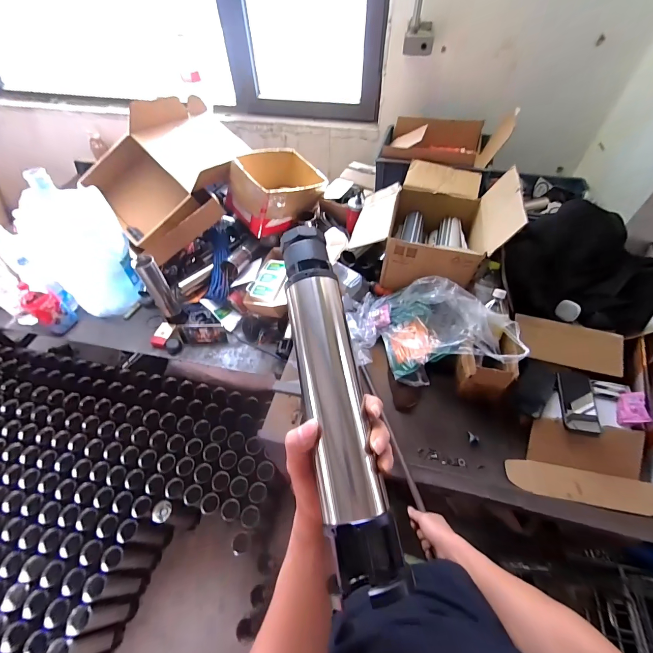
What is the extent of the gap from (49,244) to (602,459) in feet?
5.84

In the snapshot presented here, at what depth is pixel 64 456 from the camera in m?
1.32

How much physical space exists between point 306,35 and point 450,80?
63.9 centimetres

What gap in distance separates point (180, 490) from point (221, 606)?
1.560 feet

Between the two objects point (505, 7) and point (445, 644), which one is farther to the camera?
point (505, 7)

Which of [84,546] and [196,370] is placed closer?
[84,546]

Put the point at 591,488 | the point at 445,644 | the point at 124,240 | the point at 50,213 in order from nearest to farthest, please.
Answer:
the point at 445,644
the point at 591,488
the point at 50,213
the point at 124,240

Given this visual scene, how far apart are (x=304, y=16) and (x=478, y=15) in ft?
2.23

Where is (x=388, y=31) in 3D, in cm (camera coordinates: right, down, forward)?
(23.5, -111.7, 120.9)

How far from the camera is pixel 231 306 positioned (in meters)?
1.25

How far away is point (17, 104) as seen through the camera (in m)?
1.81

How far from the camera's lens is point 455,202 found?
1.07 meters

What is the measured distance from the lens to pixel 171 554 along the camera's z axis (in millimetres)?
1341

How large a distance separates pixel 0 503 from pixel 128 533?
0.52m

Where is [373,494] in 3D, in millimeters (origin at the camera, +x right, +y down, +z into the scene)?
(42, 150, 288)

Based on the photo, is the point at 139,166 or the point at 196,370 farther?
the point at 196,370

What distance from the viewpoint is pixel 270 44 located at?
1412mm

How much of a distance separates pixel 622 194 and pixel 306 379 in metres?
1.49

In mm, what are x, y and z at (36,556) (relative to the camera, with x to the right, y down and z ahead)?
(-976, 775, 1114)

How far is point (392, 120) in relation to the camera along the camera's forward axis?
1406mm

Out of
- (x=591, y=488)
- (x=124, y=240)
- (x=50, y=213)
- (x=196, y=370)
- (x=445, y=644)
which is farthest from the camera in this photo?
(x=196, y=370)

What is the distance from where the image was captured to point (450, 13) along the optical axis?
45.15 inches

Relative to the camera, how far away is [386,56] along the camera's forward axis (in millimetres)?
1271
